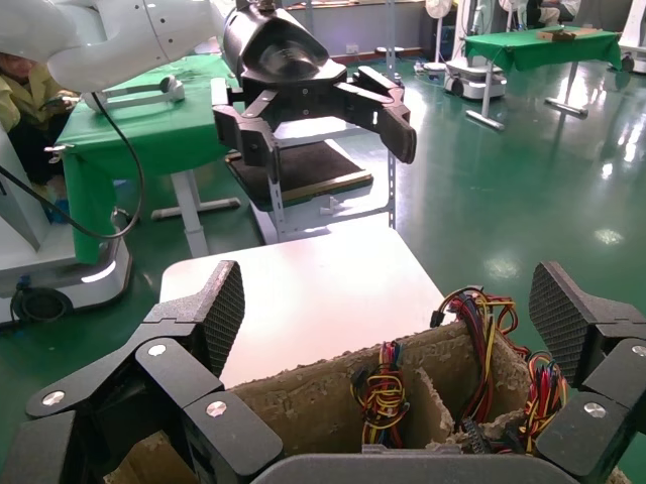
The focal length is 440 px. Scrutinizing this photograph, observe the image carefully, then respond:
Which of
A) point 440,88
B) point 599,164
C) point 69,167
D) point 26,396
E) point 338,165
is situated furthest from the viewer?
point 440,88

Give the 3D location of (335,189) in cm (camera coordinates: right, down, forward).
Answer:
(5.8, -22.7, 190.1)

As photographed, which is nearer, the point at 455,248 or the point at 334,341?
the point at 334,341

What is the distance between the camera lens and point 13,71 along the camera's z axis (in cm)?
189.5

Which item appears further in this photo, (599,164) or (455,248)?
(599,164)

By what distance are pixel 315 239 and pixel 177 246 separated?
145.0 cm

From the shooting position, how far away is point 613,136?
3.25 metres

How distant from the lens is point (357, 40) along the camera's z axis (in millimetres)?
5411

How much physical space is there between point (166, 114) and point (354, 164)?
2.855 ft

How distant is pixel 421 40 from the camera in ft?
18.38

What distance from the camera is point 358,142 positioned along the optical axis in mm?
3436

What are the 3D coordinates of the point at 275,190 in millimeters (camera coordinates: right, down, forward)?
(-172, -190, 1636)

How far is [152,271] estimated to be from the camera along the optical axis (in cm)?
220.3

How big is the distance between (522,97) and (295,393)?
4618mm

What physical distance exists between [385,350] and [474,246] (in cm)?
189.3

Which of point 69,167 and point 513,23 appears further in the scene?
point 513,23

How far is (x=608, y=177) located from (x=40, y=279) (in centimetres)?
313.7

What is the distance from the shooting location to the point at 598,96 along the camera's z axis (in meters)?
4.15

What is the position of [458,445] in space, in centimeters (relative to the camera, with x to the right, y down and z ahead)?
(11.9, 17.8, 37.3)

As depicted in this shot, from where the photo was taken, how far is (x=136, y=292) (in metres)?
2.08

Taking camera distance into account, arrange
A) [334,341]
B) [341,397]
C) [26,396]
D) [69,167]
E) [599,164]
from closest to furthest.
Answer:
1. [341,397]
2. [334,341]
3. [69,167]
4. [26,396]
5. [599,164]

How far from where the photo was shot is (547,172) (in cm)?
282.2

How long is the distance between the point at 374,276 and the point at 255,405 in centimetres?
59.9
